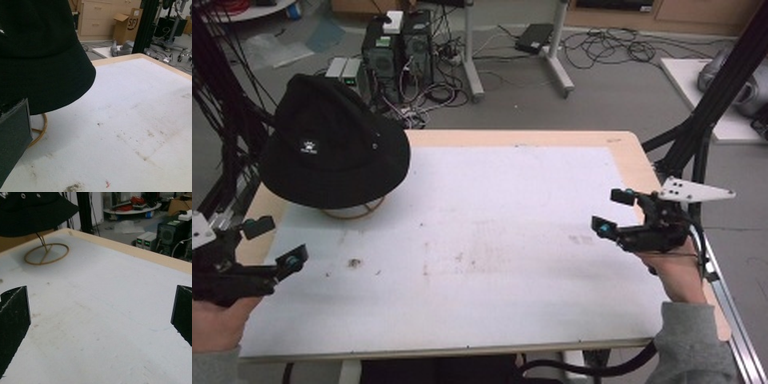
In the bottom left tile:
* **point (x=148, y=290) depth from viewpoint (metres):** 0.398
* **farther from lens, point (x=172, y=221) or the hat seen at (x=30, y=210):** point (x=172, y=221)
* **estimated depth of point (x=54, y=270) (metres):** 0.504
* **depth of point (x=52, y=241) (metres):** 0.693
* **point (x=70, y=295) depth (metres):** 0.403
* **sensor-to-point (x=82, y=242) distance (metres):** 0.646
